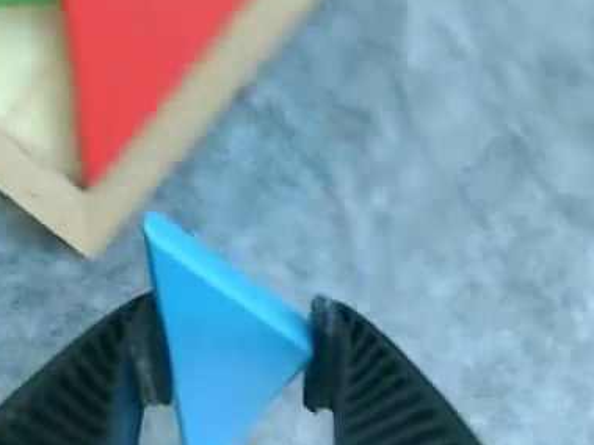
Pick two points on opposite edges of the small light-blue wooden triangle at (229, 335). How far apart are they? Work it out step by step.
True span ~ 2.4 cm
Edges: (168, 347), (305, 322)
Apparent span = sqrt((305 - 168)**2 + (347 - 322)**2) = 139 px
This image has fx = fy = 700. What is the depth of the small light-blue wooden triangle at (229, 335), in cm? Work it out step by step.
Depth = focal length * true span / apparent span = 700 * 2.4 / 139 = 12.1 cm
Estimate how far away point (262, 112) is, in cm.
14.5
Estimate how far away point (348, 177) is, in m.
0.150
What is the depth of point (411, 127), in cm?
15.0
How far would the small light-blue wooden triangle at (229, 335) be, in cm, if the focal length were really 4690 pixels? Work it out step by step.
Depth = focal length * true span / apparent span = 4690 * 2.4 / 139 = 81.0 cm
